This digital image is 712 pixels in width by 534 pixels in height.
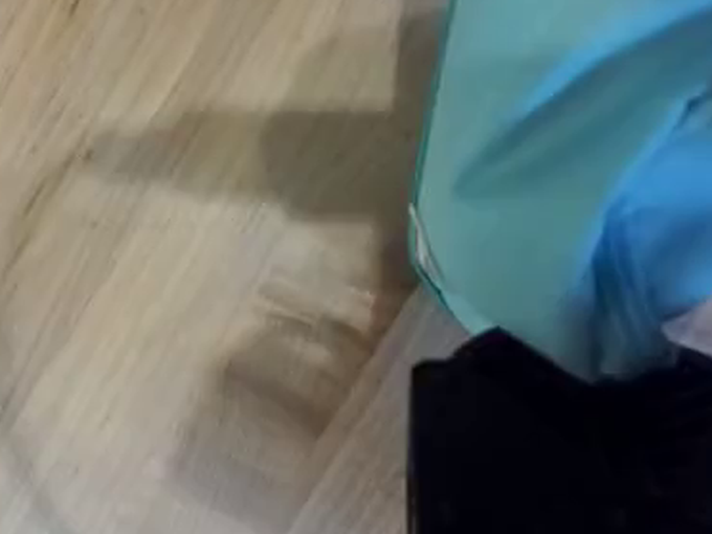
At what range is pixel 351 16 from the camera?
0.784 ft

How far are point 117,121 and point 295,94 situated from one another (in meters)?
0.060

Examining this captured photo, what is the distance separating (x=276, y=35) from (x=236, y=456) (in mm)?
146

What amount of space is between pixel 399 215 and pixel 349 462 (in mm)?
89

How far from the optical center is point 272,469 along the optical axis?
24.8 cm

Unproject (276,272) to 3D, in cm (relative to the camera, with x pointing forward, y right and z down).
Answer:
(24.4, -2.7, 0.2)

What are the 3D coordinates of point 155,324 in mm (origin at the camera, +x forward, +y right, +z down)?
(244, -69, 20)

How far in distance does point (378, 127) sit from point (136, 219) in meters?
0.088

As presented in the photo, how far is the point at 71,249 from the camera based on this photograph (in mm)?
242

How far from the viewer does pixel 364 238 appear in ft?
0.799

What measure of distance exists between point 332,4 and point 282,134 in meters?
0.047

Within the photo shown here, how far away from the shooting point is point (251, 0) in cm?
23.8

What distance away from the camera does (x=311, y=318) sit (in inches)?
9.63

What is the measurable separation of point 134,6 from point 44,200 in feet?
0.234

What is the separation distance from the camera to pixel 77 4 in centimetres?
23.8

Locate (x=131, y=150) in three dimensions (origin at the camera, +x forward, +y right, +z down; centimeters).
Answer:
(24.1, -7.6, -3.9)

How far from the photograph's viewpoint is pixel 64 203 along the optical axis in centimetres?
24.1

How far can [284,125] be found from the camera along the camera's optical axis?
0.790 feet
